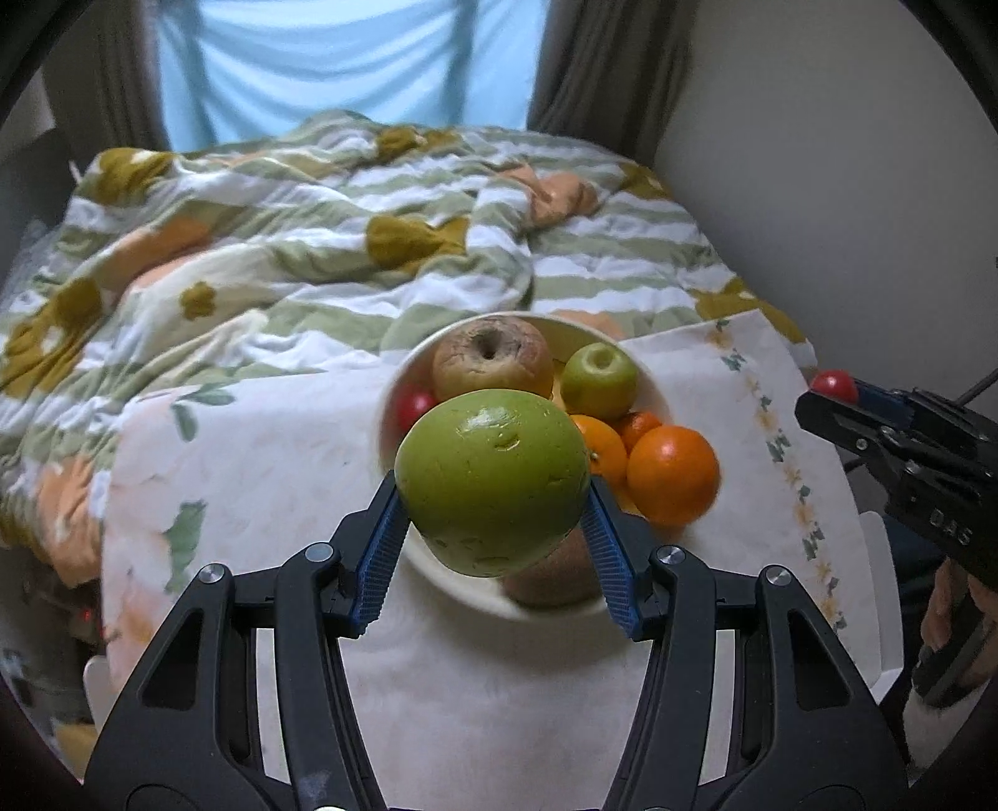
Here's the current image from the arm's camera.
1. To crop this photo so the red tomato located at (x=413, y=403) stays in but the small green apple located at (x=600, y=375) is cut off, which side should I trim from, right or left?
right
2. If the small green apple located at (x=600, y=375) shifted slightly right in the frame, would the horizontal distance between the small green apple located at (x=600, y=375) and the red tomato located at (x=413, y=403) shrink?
no
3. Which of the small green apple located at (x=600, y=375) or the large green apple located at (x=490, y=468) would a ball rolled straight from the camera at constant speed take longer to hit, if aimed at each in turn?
the small green apple
